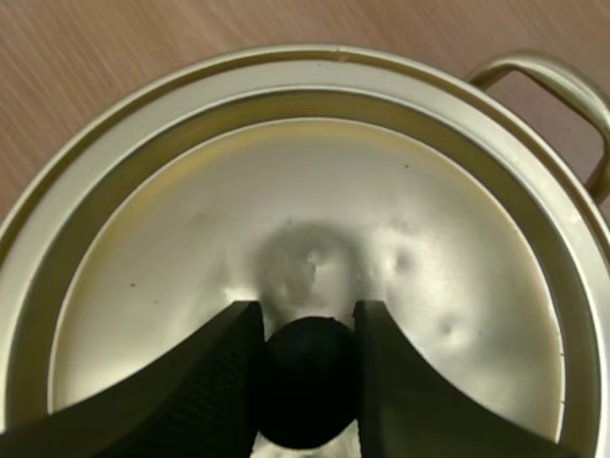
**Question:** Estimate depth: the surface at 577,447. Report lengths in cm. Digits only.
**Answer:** 13.4

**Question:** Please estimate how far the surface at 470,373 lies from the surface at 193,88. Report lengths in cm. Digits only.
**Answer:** 11.0

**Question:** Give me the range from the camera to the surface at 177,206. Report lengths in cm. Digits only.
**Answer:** 15.2

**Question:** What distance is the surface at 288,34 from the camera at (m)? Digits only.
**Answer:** 0.242

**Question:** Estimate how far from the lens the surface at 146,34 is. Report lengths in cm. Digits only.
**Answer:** 24.7

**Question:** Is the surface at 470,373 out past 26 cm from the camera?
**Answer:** Nope.

